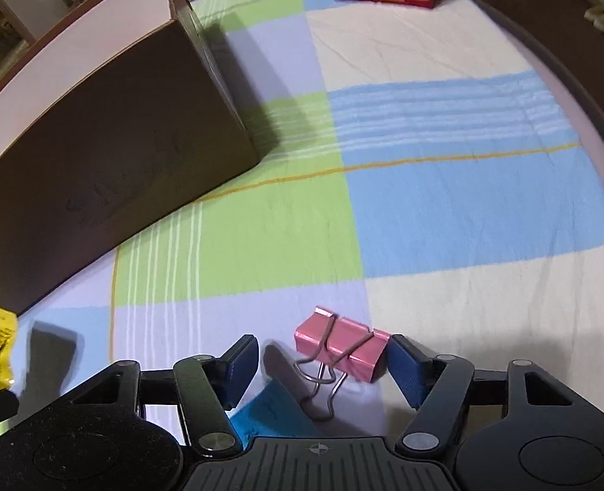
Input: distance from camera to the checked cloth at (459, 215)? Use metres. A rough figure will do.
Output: 0.18 metres
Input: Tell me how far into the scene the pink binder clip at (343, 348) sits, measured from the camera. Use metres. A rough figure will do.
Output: 0.15 metres
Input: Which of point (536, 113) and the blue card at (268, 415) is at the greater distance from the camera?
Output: point (536, 113)
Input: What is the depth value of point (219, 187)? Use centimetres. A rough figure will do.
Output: 23 centimetres
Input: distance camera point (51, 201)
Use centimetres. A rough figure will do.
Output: 17 centimetres
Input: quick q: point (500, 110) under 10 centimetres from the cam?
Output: no
